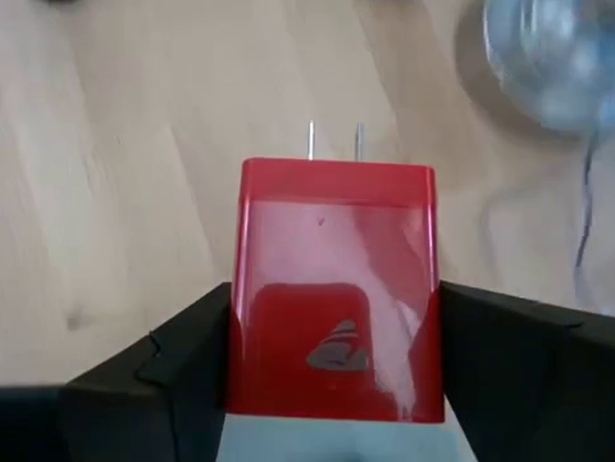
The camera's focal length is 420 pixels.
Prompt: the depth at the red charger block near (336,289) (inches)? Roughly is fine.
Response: The depth is 3 in.

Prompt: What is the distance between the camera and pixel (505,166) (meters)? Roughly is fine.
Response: Maybe 0.28 m.

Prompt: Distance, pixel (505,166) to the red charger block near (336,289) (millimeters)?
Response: ~231 mm

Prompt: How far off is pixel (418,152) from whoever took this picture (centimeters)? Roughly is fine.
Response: I'd say 27 cm.

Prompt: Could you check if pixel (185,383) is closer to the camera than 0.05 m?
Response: No.

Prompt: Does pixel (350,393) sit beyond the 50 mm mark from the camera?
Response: Yes.

